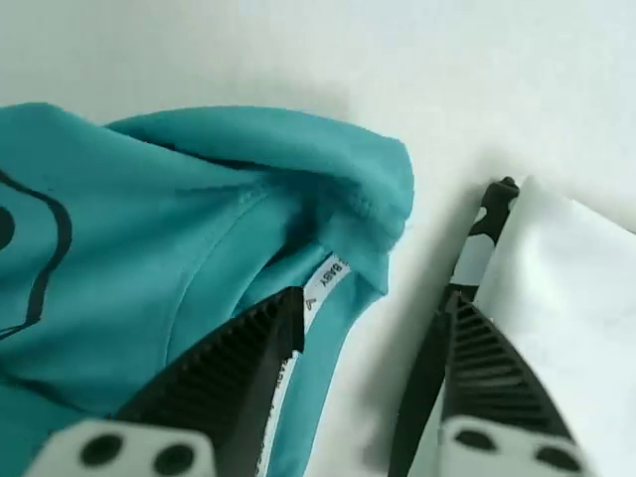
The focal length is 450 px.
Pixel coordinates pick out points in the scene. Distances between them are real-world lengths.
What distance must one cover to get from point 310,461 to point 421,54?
17.4 cm

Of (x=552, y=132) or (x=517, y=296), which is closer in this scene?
(x=517, y=296)

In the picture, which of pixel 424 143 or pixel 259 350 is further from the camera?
pixel 424 143

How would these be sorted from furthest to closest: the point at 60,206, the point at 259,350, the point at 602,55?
the point at 602,55 > the point at 60,206 > the point at 259,350

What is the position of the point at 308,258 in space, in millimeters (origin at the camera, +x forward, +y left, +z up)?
(170, 7, -8)

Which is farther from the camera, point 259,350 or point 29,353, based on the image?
point 29,353

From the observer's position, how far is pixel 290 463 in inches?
7.31

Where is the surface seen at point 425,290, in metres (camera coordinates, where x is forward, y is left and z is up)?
(0.190, -0.042, -0.022)

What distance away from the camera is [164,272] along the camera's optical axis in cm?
16.3

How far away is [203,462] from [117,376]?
0.372ft

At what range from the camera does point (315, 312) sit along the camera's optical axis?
178 mm

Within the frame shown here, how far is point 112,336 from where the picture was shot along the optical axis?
164 mm

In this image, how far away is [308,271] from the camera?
0.561 feet

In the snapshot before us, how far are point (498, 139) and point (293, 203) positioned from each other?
9.0 centimetres

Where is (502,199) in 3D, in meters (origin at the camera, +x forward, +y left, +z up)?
(0.178, -0.070, 0.016)

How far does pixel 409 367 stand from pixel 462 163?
3.50 inches

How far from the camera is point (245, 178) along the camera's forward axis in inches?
6.33

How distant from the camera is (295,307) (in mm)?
126

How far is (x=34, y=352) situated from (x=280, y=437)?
9.9 cm

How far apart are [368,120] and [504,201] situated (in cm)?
6.3

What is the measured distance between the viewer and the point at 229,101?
0.566 feet

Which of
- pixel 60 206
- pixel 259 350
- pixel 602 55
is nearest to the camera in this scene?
pixel 259 350

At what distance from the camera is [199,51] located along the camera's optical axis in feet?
0.554
